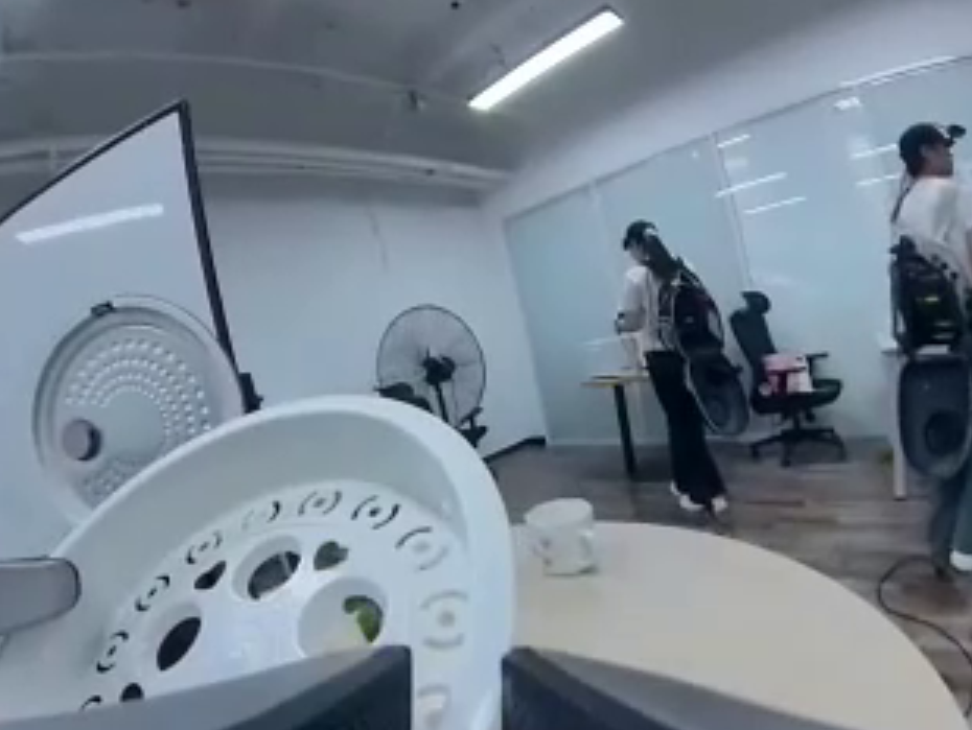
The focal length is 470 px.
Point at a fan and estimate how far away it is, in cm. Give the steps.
Pixel: (431, 358)
Edges: (382, 335), (485, 390)
Size in the image = √((485 − 382)² + (390 − 335)²) = 117 px
Real size ≈ 71.5 cm
Distance = focal length × real size ÷ size in the image = 470 × 71.5 ÷ 117 = 287.2 cm
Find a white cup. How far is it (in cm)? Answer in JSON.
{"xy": [562, 524], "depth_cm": 64.4}
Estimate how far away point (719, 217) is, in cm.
312.1
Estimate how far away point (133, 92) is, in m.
2.414
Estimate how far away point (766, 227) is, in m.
2.897
